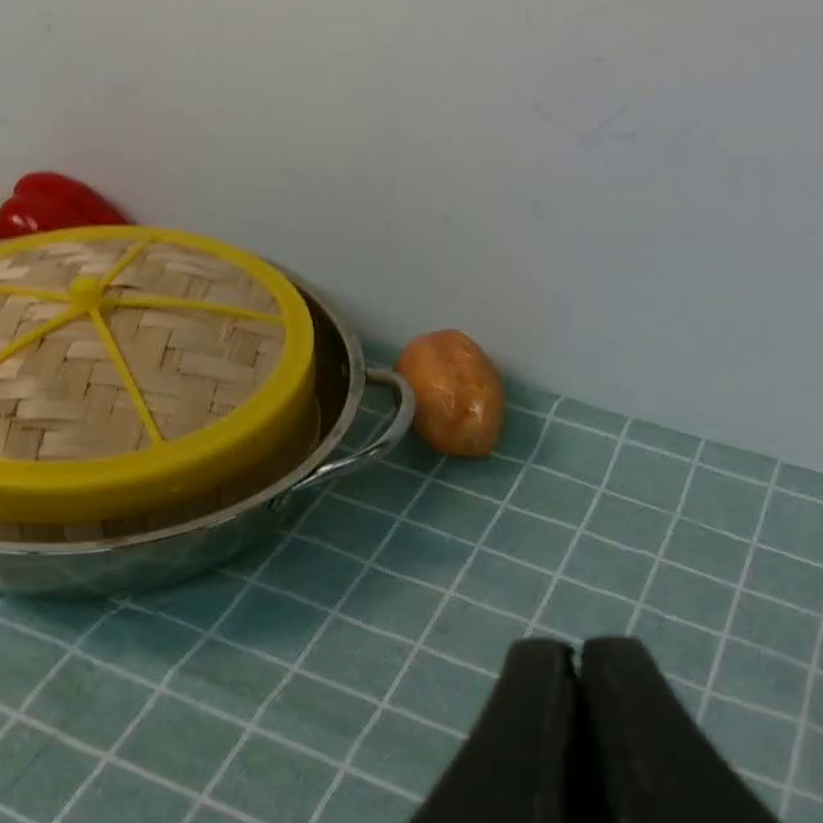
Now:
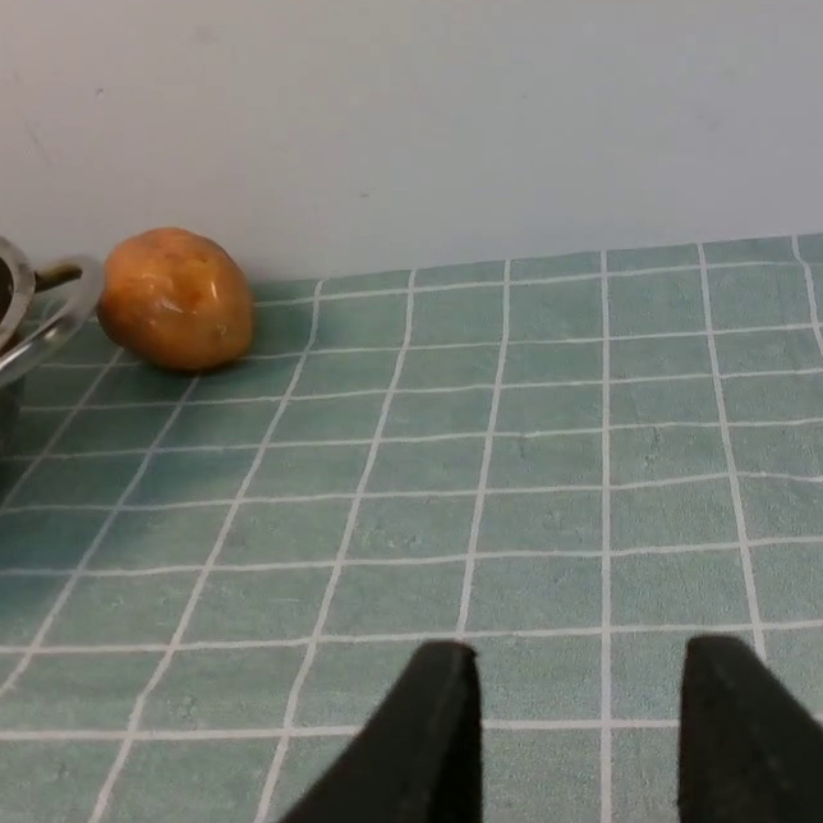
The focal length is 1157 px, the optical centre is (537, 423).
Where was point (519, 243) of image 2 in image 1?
[719, 425]
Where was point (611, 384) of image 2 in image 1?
[742, 591]
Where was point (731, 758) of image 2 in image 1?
on the gripper
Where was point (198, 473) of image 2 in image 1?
[429, 556]
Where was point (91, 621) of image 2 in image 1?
[334, 661]
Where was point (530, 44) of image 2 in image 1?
[783, 301]
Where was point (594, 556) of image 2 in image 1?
hidden
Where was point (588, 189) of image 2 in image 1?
[787, 411]
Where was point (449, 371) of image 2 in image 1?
[629, 530]
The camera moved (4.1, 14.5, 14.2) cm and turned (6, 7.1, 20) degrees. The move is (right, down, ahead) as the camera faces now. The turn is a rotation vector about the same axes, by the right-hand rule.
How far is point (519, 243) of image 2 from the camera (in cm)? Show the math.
Match in image 1: (719, 425)
Lens distortion: small
Corrected for the turn = (719, 425) rotated by (-6, -7.1, -20) degrees = (588, 506)
Shift in y = 506 - 243 = 263 px
Pixels from centre = 506 - 423 = 83 px
Depth = (focal length × move down - pixels from centre × move ahead) / shift = (1157 × 14.5 - 83 × 14.2) / 263 = (16776.5 - 1178.6) / 263 = 15597.9 / 263 = 59.3 cm
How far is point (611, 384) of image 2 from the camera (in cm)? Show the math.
Match in image 1: (742, 591)
Lens distortion: small
Corrected for the turn = (742, 591) rotated by (-6, -7.1, -20) degrees = (667, 654)
Shift in y = 654 - 384 = 270 px
Pixels from centre = 654 - 423 = 231 px
Depth = (focal length × move down - pixels from centre × move ahead) / shift = (1157 × 14.5 - 231 × 14.2) / 270 = (16776.5 - 3280.2) / 270 = 13496.3 / 270 = 50.0 cm
